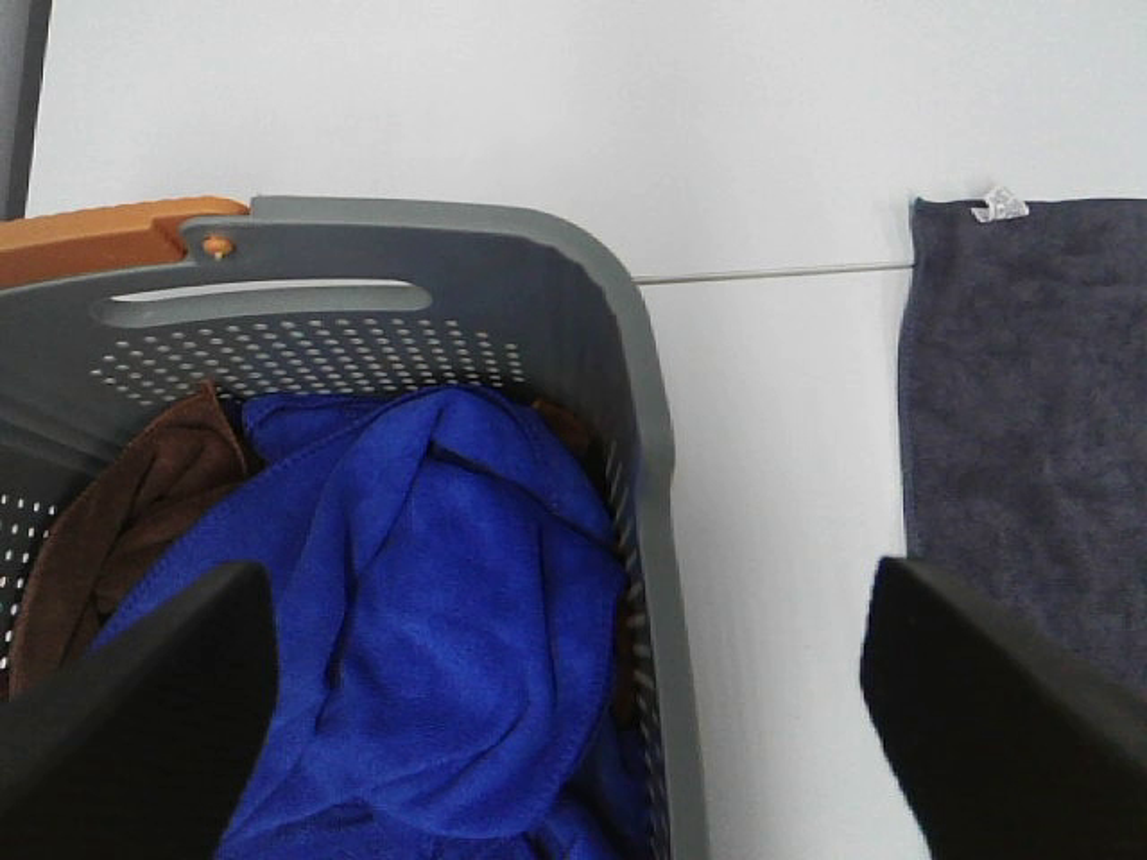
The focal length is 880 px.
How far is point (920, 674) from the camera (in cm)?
10.5
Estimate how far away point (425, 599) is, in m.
0.35
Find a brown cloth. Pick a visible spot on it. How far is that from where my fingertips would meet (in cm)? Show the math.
Where the fingertips would meet: pixel (569, 623), depth ≈ 12.1 cm
Brown cloth: pixel (128, 520), depth ≈ 37.4 cm
Ahead = object depth - fingertip depth = 37.4 - 12.1 = 25.3 cm
Right of the fingertips ≈ -18.5 cm
Down from the fingertips ≈ 2.3 cm
Total distance = √(ahead² + right² + down²) = √(25.3² + (-18.5)² + 2.3²) = 31.4 cm
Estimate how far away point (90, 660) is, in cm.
9.0
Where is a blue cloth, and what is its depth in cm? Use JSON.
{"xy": [411, 592], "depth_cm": 35.2}
